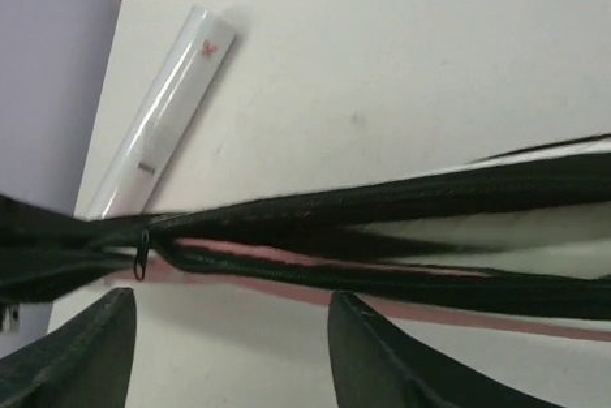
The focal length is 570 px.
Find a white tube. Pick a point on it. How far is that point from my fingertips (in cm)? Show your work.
Where the fingertips would meet: pixel (230, 299), depth ≈ 14.9 cm
White tube: pixel (206, 35), depth ≈ 71.2 cm
Ahead = object depth - fingertip depth = 71.2 - 14.9 = 56.3 cm
Right of the fingertips ≈ -4.2 cm
Down from the fingertips ≈ -26.2 cm
Straight-line distance = √(ahead² + right² + down²) = √(56.3² + (-4.2)² + (-26.2)²) = 62.2 cm
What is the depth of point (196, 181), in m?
0.731
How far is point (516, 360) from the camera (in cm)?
44.7
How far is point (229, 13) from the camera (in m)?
0.763
